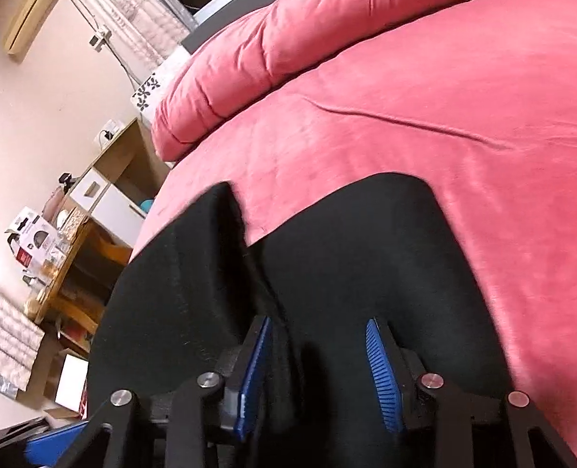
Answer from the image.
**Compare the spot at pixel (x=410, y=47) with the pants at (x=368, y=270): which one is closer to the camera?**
The pants at (x=368, y=270) is closer.

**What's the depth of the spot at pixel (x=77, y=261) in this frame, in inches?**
About 55.5 in from the camera.

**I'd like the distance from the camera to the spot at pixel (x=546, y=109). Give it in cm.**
The camera is 15.3 cm from the spot at pixel (x=546, y=109).

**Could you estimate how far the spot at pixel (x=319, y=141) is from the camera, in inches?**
About 12.7 in.

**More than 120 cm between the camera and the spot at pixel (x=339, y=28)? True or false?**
false

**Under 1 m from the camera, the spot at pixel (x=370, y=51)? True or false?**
true

